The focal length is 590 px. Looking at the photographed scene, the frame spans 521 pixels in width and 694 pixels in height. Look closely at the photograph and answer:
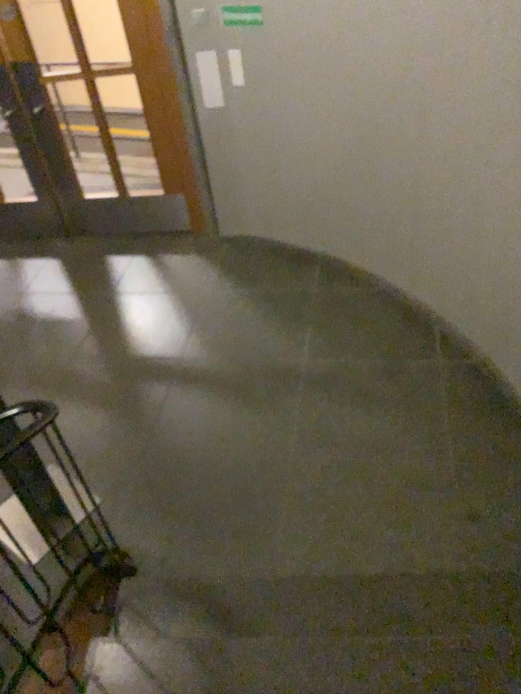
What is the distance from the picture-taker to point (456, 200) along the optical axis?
2.81m

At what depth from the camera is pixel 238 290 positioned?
386 cm

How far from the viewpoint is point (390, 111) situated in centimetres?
296

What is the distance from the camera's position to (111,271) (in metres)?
4.26

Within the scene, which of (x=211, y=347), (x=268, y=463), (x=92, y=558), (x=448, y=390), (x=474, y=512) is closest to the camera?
(x=92, y=558)

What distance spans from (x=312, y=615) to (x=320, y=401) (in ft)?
3.87

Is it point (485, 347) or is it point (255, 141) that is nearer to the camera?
point (485, 347)

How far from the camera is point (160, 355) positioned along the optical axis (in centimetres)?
344

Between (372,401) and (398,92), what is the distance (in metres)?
1.53

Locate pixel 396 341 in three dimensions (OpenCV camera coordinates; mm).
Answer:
(766, 11, 3273)

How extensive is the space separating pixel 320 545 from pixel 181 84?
291 cm

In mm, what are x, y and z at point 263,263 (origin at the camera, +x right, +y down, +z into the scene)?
(28, -533, 4070)

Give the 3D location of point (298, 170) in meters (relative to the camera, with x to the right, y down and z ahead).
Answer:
(0.25, -1.07, 3.72)

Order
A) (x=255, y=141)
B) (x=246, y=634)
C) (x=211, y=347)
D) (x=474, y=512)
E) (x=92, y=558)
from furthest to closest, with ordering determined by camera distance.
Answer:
(x=255, y=141)
(x=211, y=347)
(x=474, y=512)
(x=92, y=558)
(x=246, y=634)

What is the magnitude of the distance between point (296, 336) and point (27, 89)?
8.66 ft

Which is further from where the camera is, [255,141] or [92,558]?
[255,141]

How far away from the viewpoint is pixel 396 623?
6.25 feet

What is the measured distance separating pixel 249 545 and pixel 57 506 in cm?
79

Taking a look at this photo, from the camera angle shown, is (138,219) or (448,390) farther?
(138,219)

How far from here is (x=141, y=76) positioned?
3867mm

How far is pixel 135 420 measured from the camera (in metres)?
3.06

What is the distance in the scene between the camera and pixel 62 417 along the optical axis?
3.06m

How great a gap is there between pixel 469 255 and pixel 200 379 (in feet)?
5.04
